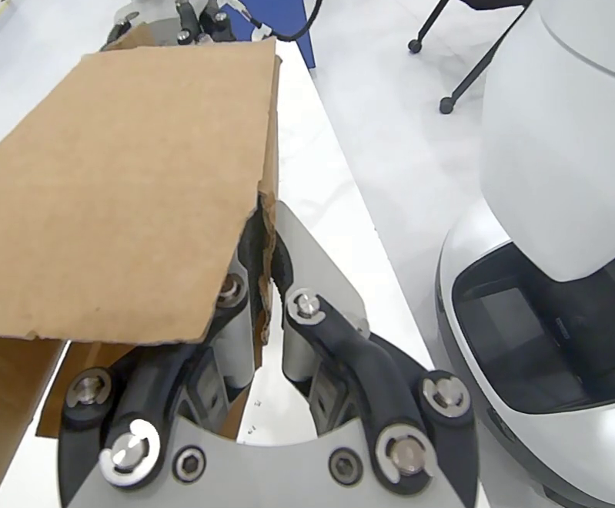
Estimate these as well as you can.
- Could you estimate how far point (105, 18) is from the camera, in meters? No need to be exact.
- 2.77 metres.
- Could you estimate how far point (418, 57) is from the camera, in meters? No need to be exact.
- 1.62 metres.
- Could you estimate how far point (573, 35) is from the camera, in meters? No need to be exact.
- 0.21 metres.
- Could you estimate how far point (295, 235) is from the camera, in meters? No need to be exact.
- 0.11 metres.
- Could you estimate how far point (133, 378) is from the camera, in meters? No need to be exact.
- 0.07 metres.
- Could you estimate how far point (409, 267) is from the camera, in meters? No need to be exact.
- 1.11 metres.
